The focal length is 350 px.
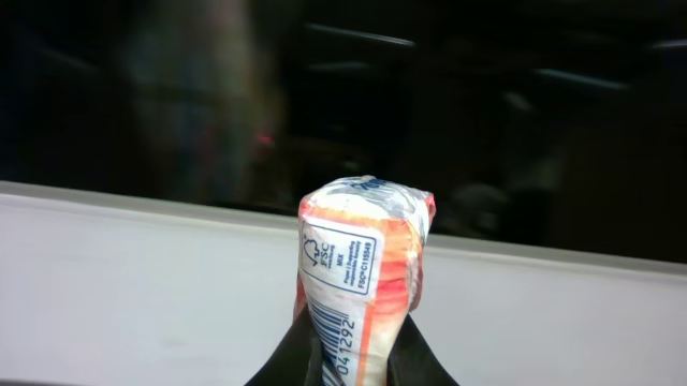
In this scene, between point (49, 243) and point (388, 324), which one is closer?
point (388, 324)

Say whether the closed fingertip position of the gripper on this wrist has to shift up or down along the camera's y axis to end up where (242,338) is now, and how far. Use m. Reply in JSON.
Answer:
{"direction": "down", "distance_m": 0.190}

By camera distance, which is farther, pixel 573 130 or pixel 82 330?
pixel 573 130

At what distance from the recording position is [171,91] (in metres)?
0.53

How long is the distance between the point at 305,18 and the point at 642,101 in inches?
22.01

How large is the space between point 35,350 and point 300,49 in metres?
0.59

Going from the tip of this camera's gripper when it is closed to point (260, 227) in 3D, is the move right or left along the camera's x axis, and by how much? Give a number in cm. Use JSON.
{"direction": "left", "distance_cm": 13.3}

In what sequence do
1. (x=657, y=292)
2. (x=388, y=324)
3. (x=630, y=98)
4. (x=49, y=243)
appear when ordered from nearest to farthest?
(x=388, y=324)
(x=49, y=243)
(x=630, y=98)
(x=657, y=292)

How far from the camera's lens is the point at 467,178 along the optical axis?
0.58 metres

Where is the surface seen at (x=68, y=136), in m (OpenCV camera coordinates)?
(-0.435, -0.089, 0.537)

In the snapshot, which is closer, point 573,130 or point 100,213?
point 100,213

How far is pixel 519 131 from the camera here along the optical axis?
566 millimetres

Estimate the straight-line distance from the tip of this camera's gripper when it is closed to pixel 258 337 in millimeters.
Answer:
503

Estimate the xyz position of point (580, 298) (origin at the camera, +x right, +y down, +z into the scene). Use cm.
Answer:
(40.4, 18.2, 59.8)

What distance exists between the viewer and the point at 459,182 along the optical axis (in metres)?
0.58

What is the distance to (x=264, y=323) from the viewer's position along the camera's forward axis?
540 millimetres

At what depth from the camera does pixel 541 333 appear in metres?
0.59

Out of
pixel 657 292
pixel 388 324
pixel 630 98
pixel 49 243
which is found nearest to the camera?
pixel 388 324

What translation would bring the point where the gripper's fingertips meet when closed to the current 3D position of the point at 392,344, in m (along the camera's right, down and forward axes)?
(0.010, -0.005, -0.028)

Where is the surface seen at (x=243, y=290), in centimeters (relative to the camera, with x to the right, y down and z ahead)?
(-15.9, 14.8, 53.4)

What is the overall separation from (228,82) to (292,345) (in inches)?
20.98

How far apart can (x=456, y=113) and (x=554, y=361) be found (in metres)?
0.46

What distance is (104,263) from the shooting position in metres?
0.51

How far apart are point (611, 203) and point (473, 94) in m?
0.32

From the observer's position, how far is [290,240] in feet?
1.77

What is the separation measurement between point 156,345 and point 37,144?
1.194ft

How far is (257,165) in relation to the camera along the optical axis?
1.831 feet
